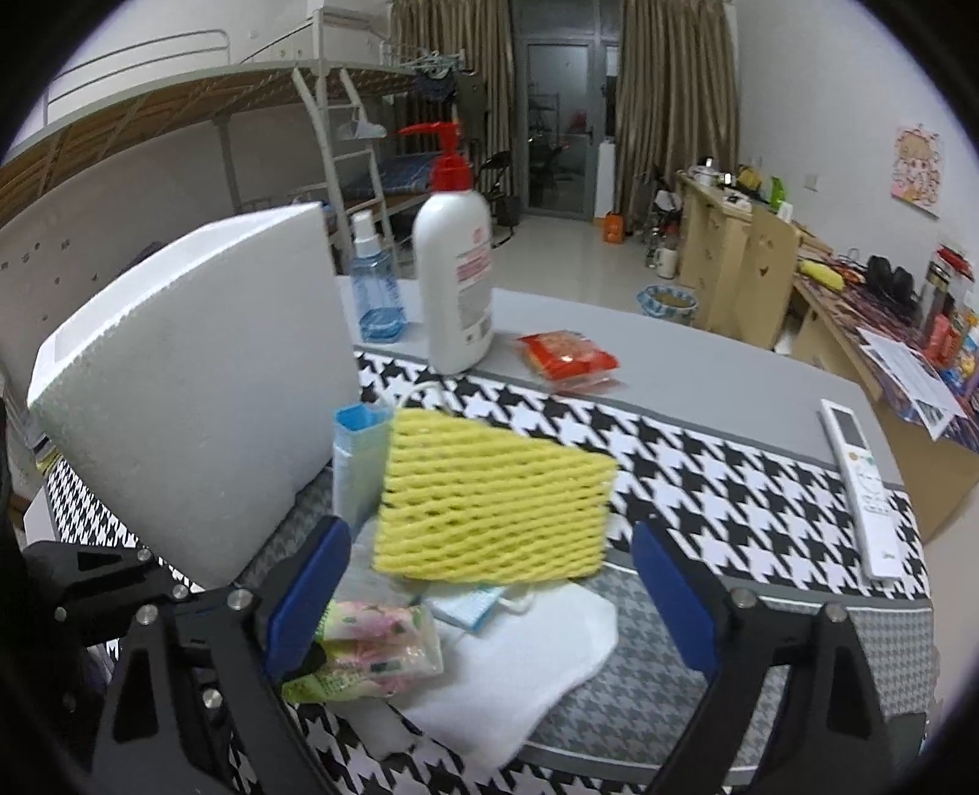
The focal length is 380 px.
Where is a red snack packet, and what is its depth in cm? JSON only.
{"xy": [566, 358], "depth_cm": 28.5}
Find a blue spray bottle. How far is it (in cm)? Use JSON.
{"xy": [374, 287], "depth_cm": 32.3}
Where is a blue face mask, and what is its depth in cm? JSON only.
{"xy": [358, 465], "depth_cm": 15.6}
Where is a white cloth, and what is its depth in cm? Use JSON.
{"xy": [533, 655], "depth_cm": 14.9}
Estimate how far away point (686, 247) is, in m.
2.014
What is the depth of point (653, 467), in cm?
23.5
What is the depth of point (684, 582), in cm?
7.5
